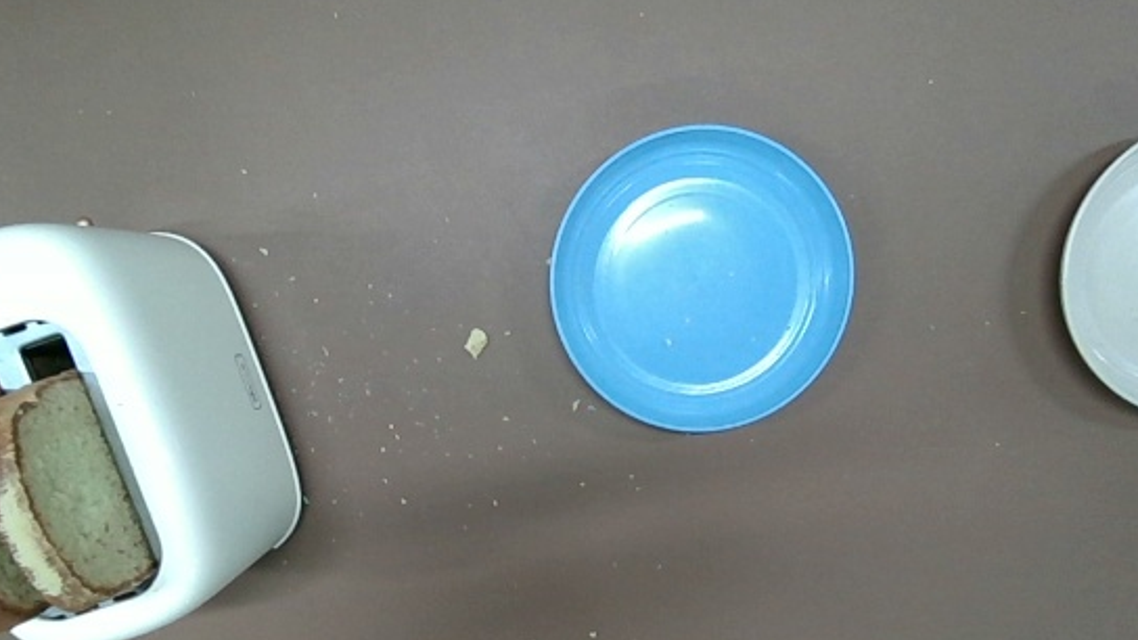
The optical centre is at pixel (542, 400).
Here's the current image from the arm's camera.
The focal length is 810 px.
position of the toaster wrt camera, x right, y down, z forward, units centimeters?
(-26.4, -4.7, 40.1)

